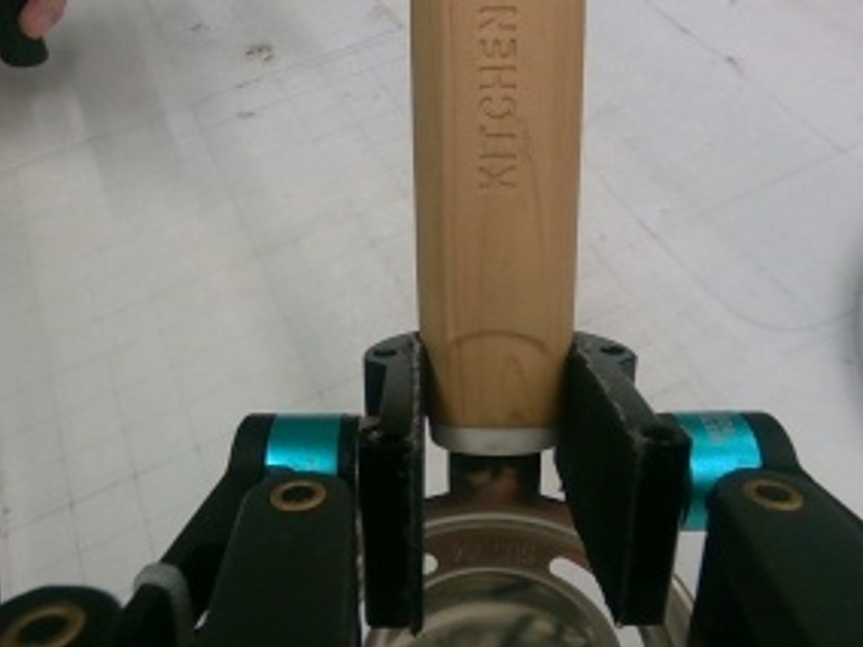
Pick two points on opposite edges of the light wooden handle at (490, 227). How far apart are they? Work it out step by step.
True size ≈ 2.3 cm
Opposite edges: (417, 227), (575, 227)
Apparent size = 575 - 417 = 158 px
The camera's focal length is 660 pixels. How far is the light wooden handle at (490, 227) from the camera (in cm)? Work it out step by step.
Distance from the camera = focal length × true size / apparent size = 660 × 2.3 / 158 = 9.6 cm
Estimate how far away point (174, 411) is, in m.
0.249
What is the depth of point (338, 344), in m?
0.259
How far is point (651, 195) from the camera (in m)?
0.286
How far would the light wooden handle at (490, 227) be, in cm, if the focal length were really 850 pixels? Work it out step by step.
Distance from the camera = focal length × true size / apparent size = 850 × 2.3 / 158 = 12.4 cm
